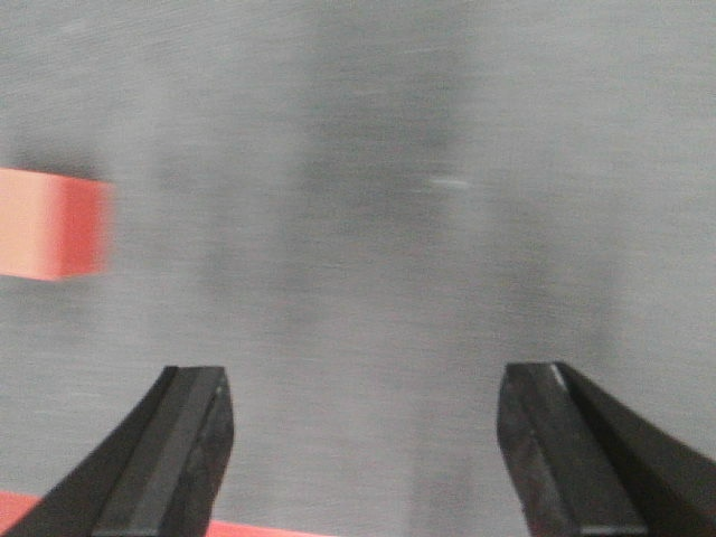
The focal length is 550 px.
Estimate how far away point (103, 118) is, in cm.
21.4
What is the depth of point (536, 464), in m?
0.092
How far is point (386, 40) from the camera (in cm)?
20.8
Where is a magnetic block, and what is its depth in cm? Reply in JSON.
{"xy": [53, 215], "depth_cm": 18.6}
